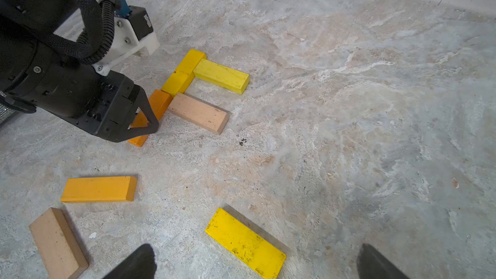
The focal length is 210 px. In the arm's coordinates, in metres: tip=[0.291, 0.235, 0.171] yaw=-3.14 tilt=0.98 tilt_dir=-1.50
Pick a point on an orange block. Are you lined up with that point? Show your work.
Orange block: pixel (159, 101)
Where the gripper would land if lowered vertically: (266, 258)
Error right in the picture: about -0.163 m
Error up in the picture: about 0.200 m
Picture right, in the arm's axes = (cos(yaw), sin(yaw)) = (cos(-3.14), sin(-3.14)) = (-1.000, -0.002)
Picture up, in the arm's axes = (-sin(yaw), cos(yaw)) = (0.002, -1.000)
Move = error right * picture right + error up * picture up = -0.163 * (-1.000, -0.002) + 0.200 * (0.002, -1.000) = (0.163, -0.200) m
Goal = tip + move = (0.291, 0.235) + (0.163, -0.200) = (0.454, 0.035) m
Distance to move = sqrt(0.163^2 + (-0.200)^2) = 0.258 m
Lined up (within 0.02 m)? 0.258 >= 0.02, so no
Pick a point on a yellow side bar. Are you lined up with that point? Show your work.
Yellow side bar: pixel (219, 75)
Where the gripper would land if lowered vertically: (266, 258)
Error right in the picture: about -0.071 m
Error up in the picture: about 0.241 m
Picture right, in the arm's axes = (cos(yaw), sin(yaw)) = (cos(-3.14), sin(-3.14)) = (-1.000, -0.002)
Picture up, in the arm's axes = (-sin(yaw), cos(yaw)) = (0.002, -1.000)
Move = error right * picture right + error up * picture up = -0.071 * (-1.000, -0.002) + 0.241 * (0.002, -1.000) = (0.071, -0.241) m
Goal = tip + move = (0.291, 0.235) + (0.071, -0.241) = (0.362, -0.006) m
Distance to move = sqrt(0.071^2 + (-0.241)^2) = 0.251 m
Lined up (within 0.02 m)? 0.251 >= 0.02, so no
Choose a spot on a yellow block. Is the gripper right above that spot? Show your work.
Yellow block: pixel (235, 237)
Where the gripper would land if lowered vertically: (266, 258)
Error right in the picture: about -0.035 m
Error up in the picture: about 0.019 m
Picture right, in the arm's axes = (cos(yaw), sin(yaw)) = (cos(-3.14), sin(-3.14)) = (-1.000, -0.002)
Picture up, in the arm's axes = (-sin(yaw), cos(yaw)) = (0.002, -1.000)
Move = error right * picture right + error up * picture up = -0.035 * (-1.000, -0.002) + 0.019 * (0.002, -1.000) = (0.035, -0.019) m
Goal = tip + move = (0.291, 0.235) + (0.035, -0.019) = (0.326, 0.216) m
Distance to move = sqrt(0.035^2 + (-0.019)^2) = 0.040 m
Lined up (within 0.02 m)? 0.040 >= 0.02, so no
